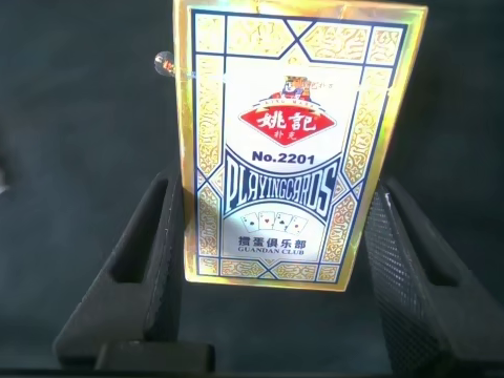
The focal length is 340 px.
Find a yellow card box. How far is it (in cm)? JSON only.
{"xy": [293, 67], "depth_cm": 9.7}
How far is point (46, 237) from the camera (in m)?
0.224
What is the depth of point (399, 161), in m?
0.154
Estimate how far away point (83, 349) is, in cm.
7.2
